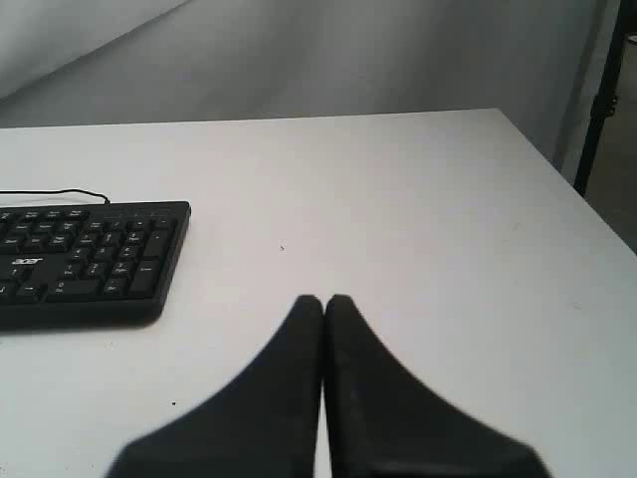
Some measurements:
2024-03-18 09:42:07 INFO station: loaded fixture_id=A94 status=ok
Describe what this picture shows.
A dark gripper points out over a mostly bare white table, with part of a black keyboard at the left and a pale backdrop behind.
Relative to the camera, is the dark stand leg at x=601, y=97 nearer than the point at x=38, y=322?
no
In three-dimensional space, how far apart are the point at x=127, y=328 and the point at x=621, y=142? Report lengths in millimetres. Leave out the unit.
1009
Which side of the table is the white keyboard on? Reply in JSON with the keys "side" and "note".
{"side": "left", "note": "The keyboard is black, not white."}
Give an estimate of the distance between the dark stand leg at x=601, y=97 and the point at x=225, y=332. Report lengths in millimetres. Leave out the unit.
907
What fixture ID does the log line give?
The fixture ID is A94.
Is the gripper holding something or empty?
It looks empty
